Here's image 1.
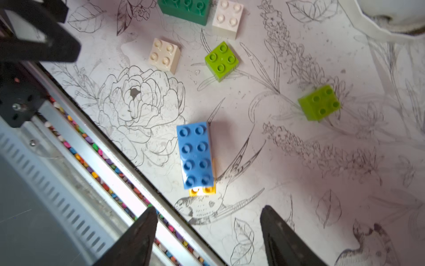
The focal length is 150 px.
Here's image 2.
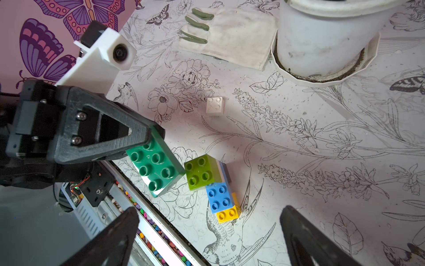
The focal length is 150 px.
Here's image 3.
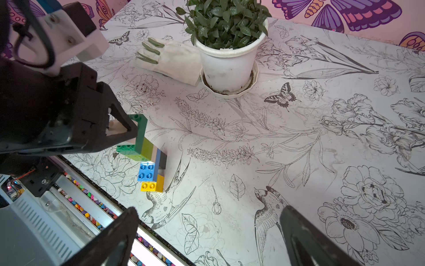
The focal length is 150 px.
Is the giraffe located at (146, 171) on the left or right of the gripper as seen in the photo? left
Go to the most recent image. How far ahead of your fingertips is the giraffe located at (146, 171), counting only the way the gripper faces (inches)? approx. 6.7 in
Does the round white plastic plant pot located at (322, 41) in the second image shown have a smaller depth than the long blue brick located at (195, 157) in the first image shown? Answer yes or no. no
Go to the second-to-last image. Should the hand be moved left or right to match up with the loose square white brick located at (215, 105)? right
